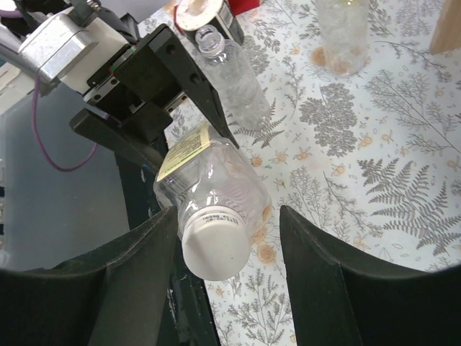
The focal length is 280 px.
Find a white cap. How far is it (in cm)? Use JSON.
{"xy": [217, 244], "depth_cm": 15.7}
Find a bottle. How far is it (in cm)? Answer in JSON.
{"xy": [229, 72], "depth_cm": 36.2}
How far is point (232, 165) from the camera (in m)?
0.203
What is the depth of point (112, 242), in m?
0.094
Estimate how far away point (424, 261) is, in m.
0.355
